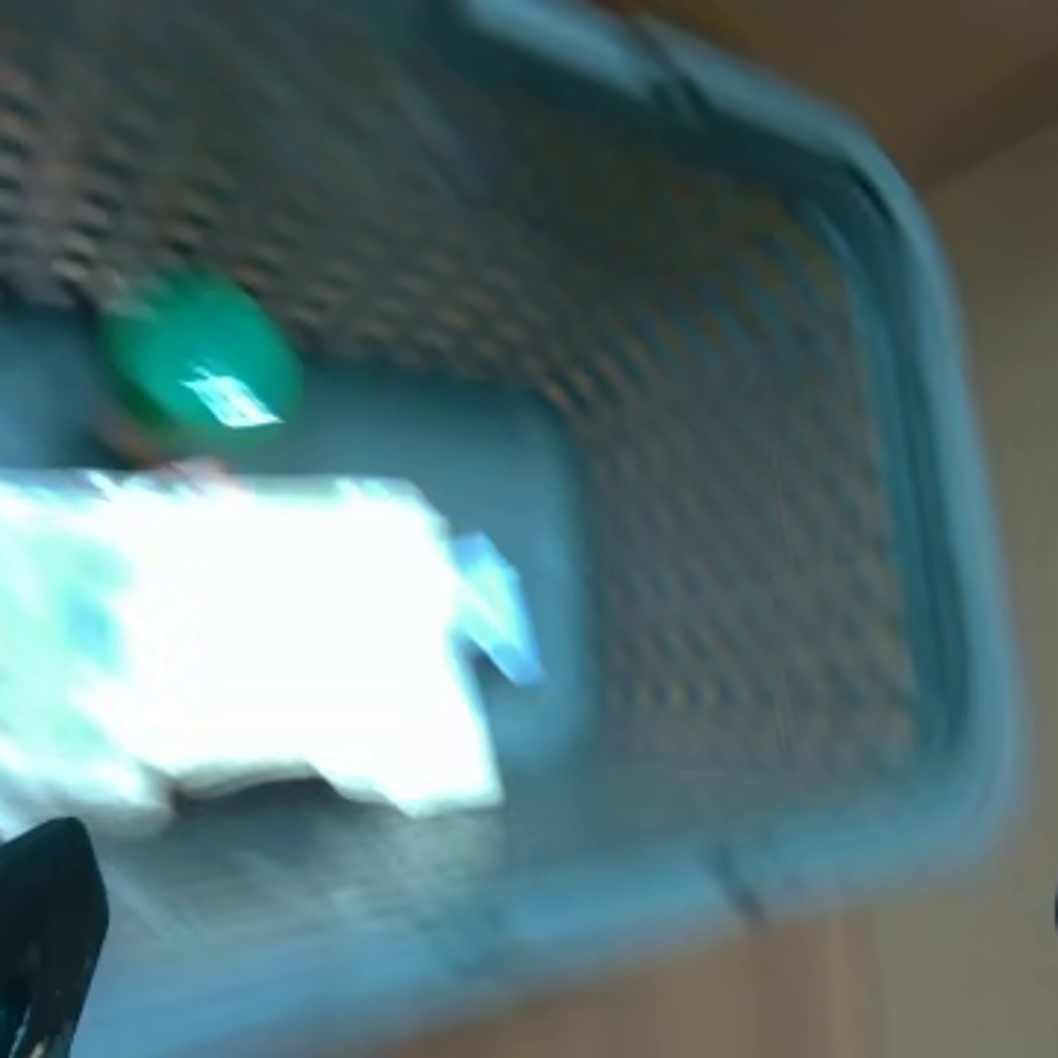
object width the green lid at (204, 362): 73 mm
